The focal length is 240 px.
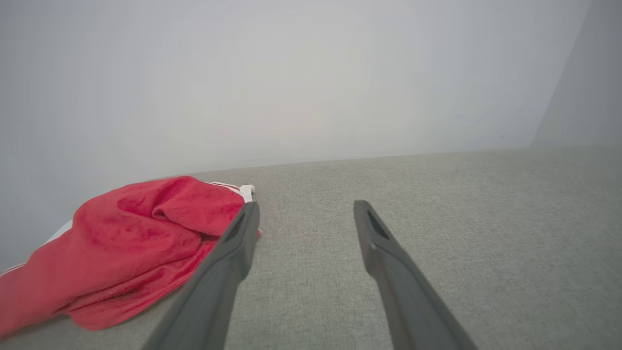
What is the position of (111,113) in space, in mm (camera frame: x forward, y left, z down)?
(519, 441, -123)

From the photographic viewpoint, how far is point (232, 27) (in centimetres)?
44.2

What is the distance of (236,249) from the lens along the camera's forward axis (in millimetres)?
76

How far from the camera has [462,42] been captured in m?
0.495

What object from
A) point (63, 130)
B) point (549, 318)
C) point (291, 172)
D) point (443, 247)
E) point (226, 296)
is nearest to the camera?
point (226, 296)

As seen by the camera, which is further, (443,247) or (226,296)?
(443,247)

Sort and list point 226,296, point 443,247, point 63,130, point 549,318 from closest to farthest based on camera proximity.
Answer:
point 226,296 < point 549,318 < point 443,247 < point 63,130

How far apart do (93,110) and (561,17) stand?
1.053 meters

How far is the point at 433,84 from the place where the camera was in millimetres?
538

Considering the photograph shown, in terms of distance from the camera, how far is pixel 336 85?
0.523 m

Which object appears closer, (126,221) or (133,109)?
(126,221)

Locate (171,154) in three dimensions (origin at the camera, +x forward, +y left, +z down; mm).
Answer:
(578, 337, -34)

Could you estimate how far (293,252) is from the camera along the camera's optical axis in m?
0.241

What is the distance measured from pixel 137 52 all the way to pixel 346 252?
0.535 metres

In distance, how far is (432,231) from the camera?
24.8cm

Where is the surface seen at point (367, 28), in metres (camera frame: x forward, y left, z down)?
(0.466, -0.114, -0.276)

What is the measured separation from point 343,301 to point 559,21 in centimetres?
73.9

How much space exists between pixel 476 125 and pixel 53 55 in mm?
961

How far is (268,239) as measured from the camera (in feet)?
0.852

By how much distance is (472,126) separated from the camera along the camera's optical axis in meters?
0.600

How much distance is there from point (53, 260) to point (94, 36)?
1.480 ft

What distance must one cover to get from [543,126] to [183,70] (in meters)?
0.902

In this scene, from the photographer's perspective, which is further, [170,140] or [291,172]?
[170,140]
